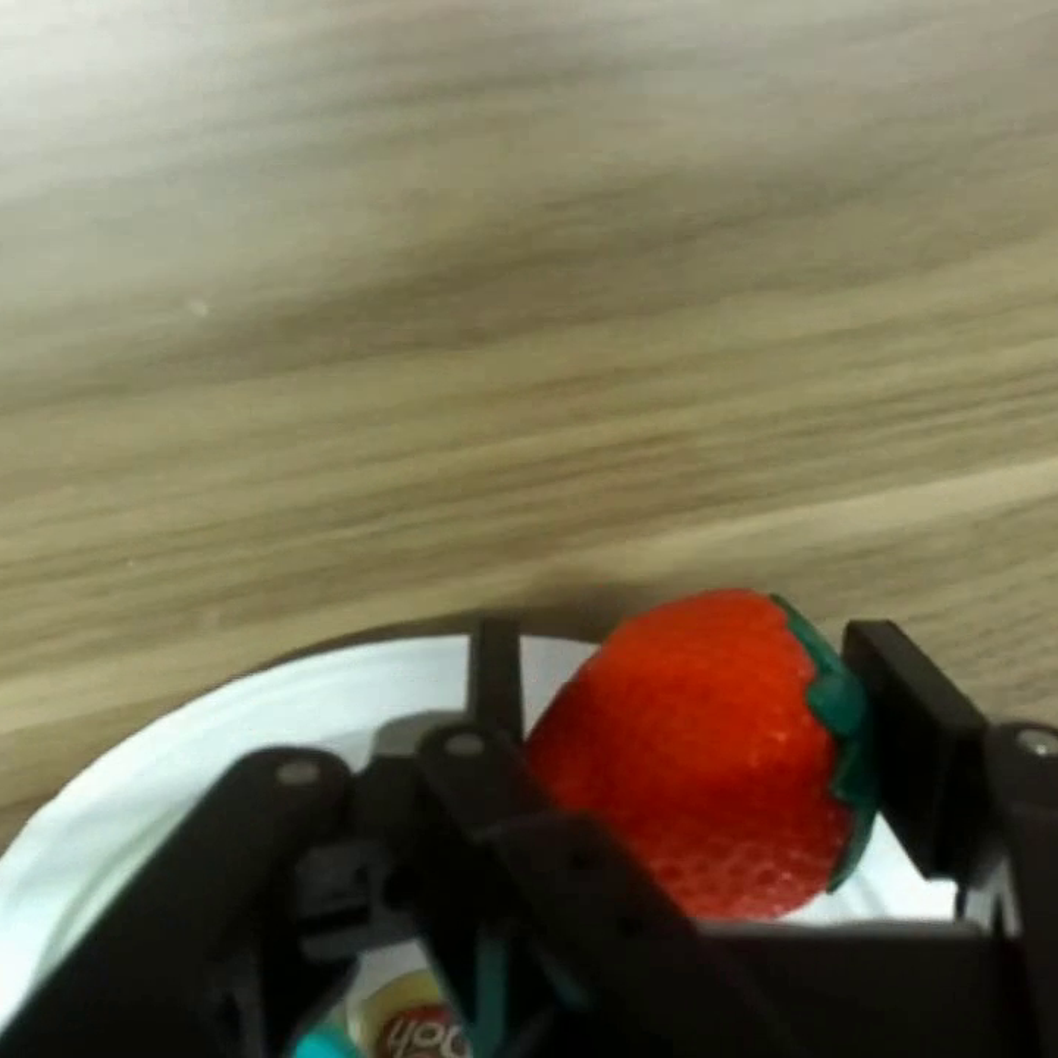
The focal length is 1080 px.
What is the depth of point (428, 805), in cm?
11.7
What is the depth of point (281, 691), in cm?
18.9
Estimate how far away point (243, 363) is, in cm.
18.7
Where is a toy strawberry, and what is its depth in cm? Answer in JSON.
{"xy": [701, 750], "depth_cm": 14.4}
